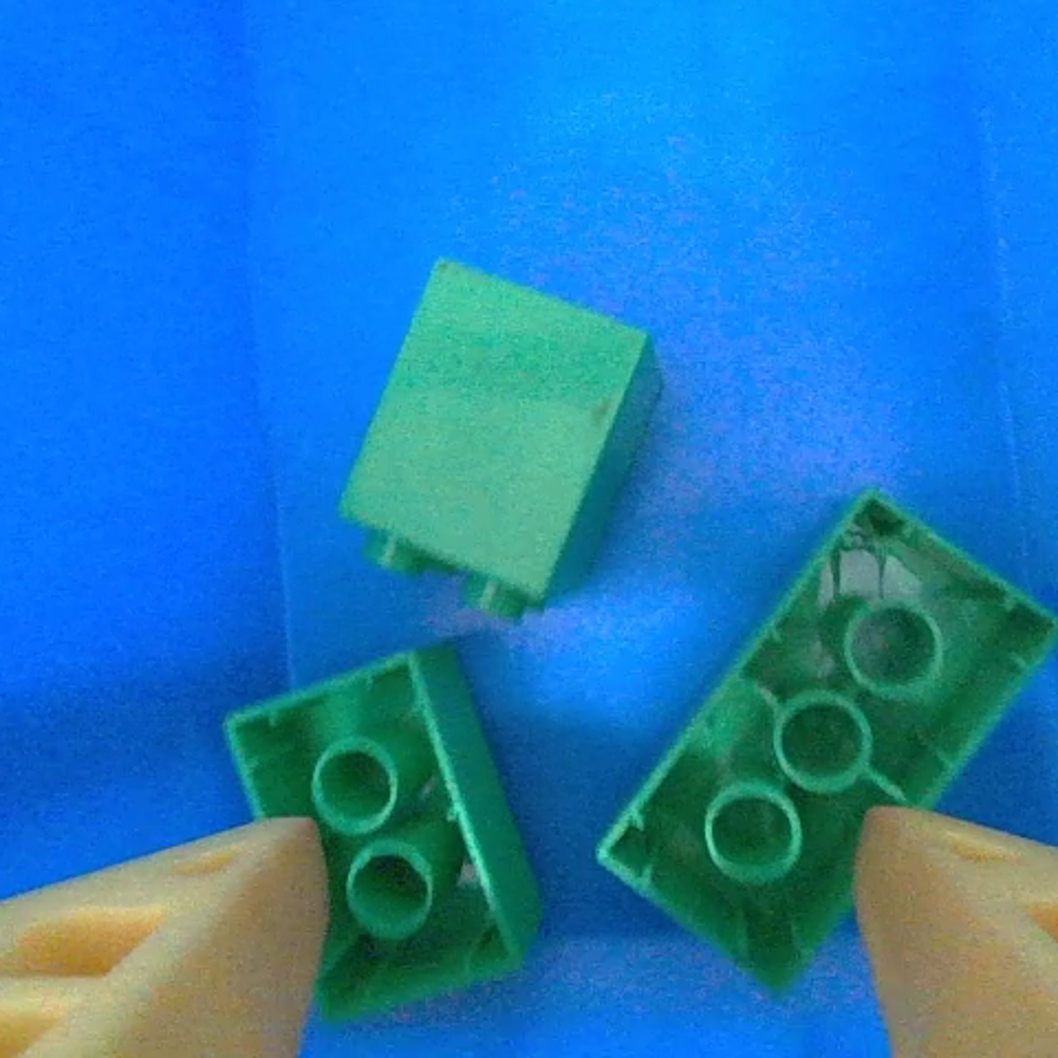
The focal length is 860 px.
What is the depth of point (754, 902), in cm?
12.6
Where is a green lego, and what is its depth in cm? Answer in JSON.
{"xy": [895, 651], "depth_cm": 12.5}
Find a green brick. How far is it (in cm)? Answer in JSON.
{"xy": [375, 750], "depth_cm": 12.5}
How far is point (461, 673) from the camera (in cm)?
14.4
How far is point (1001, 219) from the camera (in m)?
0.13
